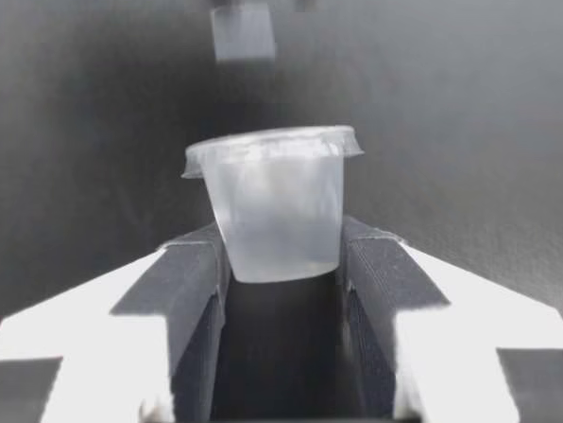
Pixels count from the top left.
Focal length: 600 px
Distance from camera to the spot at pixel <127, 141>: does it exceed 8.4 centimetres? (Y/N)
Y.
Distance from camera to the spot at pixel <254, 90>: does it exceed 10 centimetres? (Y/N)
Y.
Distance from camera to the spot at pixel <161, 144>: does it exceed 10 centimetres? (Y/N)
Y.
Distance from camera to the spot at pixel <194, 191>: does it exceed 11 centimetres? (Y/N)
Y.
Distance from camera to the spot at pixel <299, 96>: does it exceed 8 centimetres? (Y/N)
Y.
